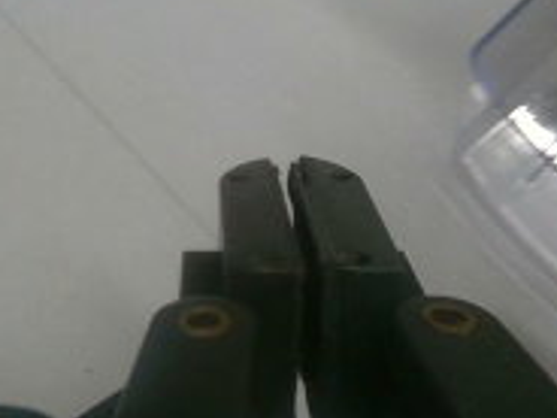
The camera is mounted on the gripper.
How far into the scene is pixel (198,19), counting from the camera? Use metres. ~0.234 m
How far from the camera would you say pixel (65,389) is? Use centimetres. ~17.7 cm
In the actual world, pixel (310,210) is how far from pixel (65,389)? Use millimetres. ~118 mm
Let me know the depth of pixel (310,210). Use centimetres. ~8.9 cm
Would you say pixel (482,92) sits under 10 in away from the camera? yes
